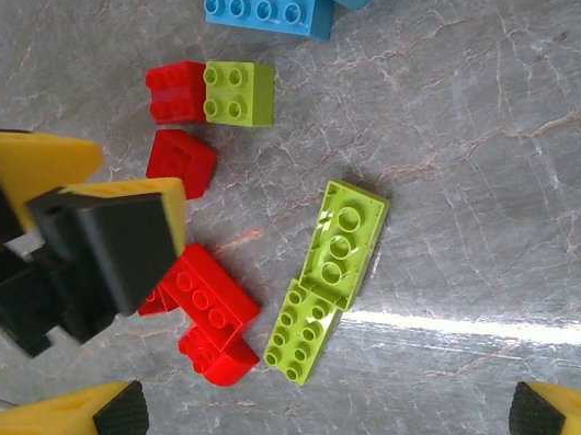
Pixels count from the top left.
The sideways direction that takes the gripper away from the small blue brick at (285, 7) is right.
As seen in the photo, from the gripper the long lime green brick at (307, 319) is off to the left.
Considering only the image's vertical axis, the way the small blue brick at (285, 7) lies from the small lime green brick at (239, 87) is up.
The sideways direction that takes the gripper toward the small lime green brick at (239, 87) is left.
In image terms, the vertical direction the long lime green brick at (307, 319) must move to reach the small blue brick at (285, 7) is up.
